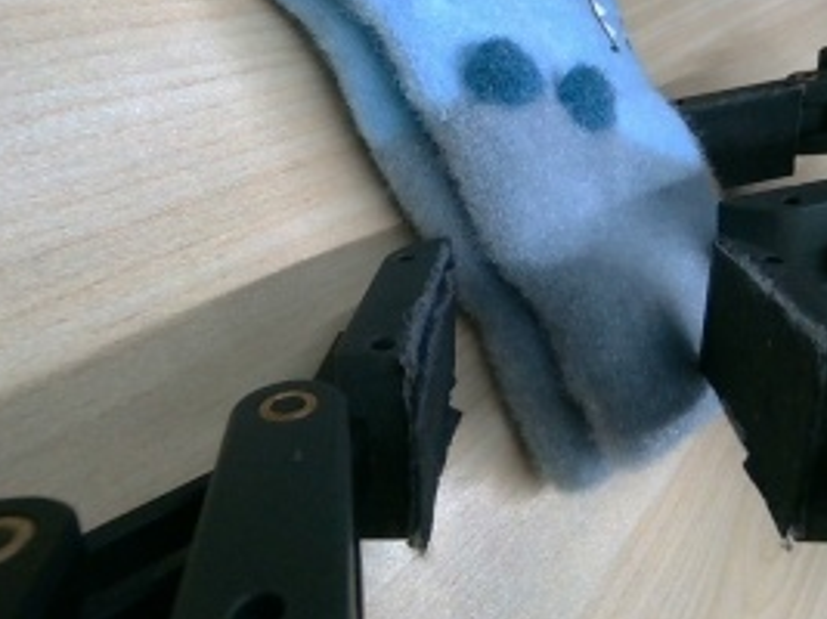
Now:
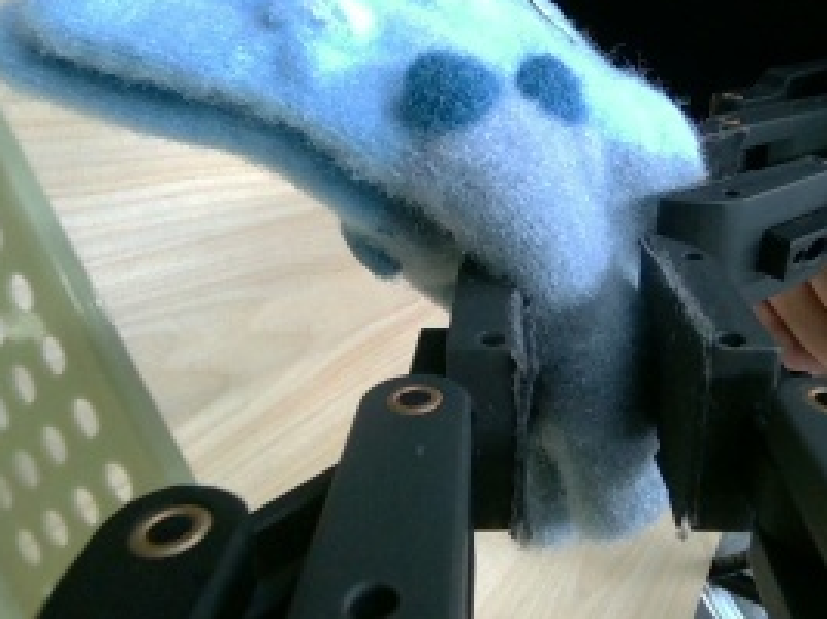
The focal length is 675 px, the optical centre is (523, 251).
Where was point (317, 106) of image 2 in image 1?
moved
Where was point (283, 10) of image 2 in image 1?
moved
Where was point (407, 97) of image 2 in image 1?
moved
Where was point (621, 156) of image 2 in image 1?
moved
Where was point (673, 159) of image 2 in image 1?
moved
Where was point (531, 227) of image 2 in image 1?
moved
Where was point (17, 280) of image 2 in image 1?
out of view
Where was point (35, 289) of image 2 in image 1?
out of view
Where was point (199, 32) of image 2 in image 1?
moved
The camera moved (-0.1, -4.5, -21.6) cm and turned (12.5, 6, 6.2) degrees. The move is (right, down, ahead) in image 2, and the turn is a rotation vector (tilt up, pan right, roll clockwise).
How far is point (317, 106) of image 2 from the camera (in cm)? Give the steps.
Same point in image 1: it moved, so can't triangulate
Estimated depth: about 8.0 cm
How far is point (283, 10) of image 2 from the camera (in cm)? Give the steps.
Same point in image 1: it moved, so can't triangulate
Estimated depth: about 8.2 cm
